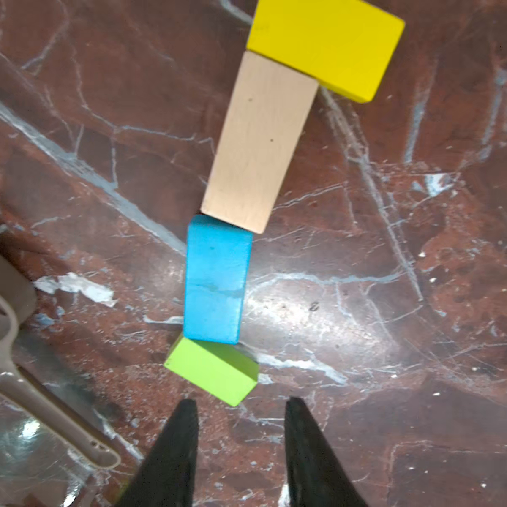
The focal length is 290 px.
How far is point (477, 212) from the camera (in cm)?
13.2
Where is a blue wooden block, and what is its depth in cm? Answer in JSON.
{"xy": [216, 279], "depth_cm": 13.5}
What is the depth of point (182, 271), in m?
0.15
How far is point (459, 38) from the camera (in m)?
0.11
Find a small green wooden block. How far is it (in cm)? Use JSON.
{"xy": [211, 370], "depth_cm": 16.0}
